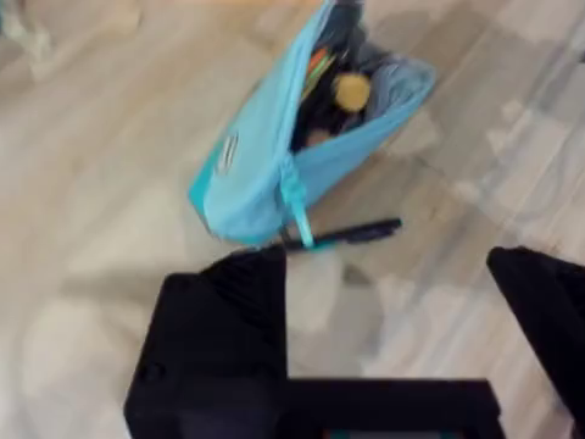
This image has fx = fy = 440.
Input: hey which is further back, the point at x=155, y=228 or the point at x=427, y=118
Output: the point at x=427, y=118
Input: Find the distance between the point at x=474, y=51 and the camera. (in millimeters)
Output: 497 mm
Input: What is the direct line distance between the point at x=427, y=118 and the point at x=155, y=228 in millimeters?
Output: 292 mm
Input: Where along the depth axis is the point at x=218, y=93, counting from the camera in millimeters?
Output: 412 mm
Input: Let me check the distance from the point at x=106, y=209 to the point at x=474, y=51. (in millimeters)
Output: 419 mm
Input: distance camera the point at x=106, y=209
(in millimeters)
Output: 363 mm
